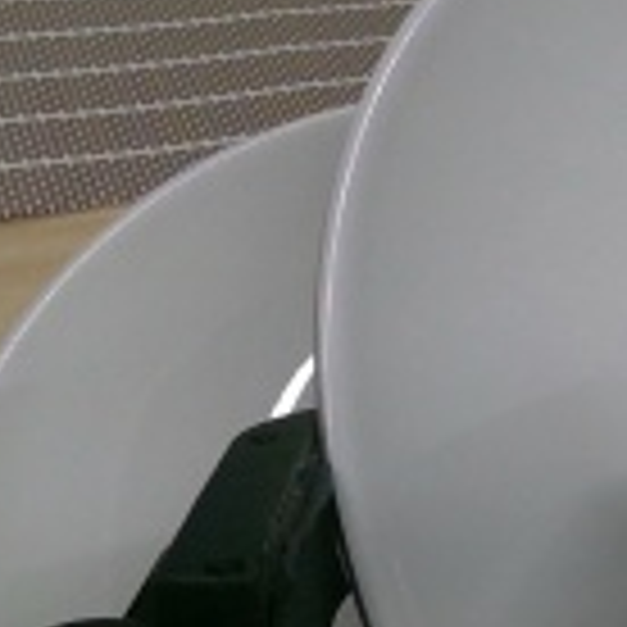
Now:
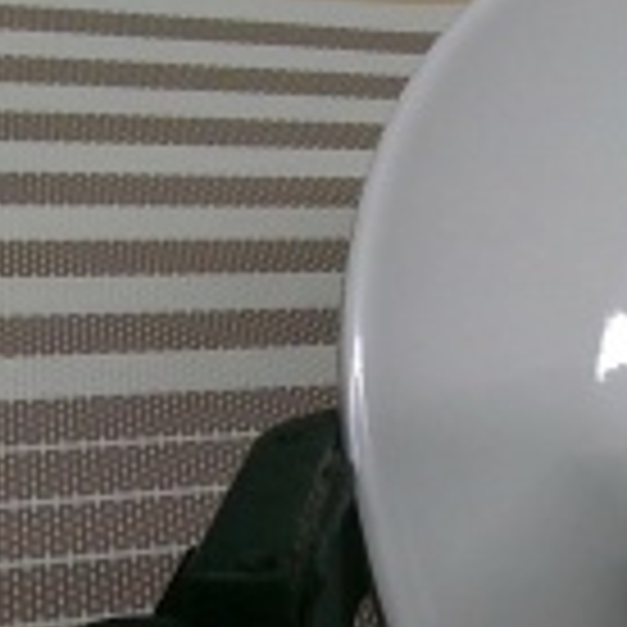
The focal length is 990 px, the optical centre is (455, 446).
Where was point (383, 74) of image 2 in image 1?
out of view
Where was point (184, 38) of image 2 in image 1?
out of view
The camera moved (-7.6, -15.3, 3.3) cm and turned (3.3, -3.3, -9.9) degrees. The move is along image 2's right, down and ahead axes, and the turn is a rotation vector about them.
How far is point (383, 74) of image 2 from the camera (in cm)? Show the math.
Match in image 1: out of view, so can't triangulate
Estimated depth ≈ 29.2 cm
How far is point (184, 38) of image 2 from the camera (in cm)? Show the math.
Match in image 1: out of view, so can't triangulate
Estimated depth ≈ 28.0 cm
